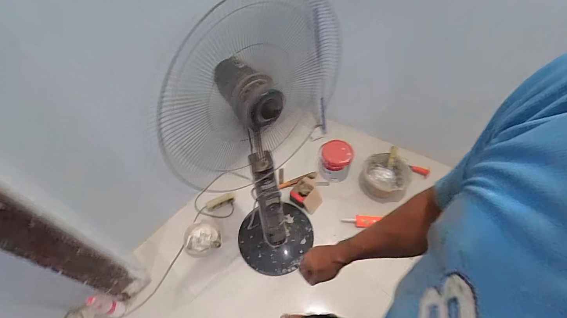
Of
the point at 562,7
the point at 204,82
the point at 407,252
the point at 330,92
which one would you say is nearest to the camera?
the point at 407,252

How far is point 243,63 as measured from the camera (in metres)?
0.62

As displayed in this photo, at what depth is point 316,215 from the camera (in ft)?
4.71

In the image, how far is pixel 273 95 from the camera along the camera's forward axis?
602mm

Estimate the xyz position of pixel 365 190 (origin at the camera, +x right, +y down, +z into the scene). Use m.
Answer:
(0.470, 0.179, 1.510)

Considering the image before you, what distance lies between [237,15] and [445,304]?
0.52m

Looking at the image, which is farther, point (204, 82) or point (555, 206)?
point (204, 82)

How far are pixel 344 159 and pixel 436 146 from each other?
53.9 centimetres

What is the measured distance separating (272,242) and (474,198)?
1156mm

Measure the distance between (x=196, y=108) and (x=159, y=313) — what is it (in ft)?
3.55

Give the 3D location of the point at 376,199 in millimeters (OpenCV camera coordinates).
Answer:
(522, 229, 1467)

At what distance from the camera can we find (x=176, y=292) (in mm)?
1239

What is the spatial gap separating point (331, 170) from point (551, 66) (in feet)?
4.33

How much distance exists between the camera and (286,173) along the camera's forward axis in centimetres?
171.6

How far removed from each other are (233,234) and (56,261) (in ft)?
2.35

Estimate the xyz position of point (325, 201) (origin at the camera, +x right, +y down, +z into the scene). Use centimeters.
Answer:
(23.6, 24.1, 147.4)

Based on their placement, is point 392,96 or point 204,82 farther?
point 392,96

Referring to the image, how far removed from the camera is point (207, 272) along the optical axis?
1287mm

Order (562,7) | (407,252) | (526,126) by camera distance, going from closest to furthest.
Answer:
(526,126), (407,252), (562,7)

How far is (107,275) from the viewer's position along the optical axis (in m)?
1.02

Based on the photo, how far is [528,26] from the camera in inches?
40.83

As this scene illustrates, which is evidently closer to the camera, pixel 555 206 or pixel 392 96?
pixel 555 206

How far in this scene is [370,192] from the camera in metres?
1.50
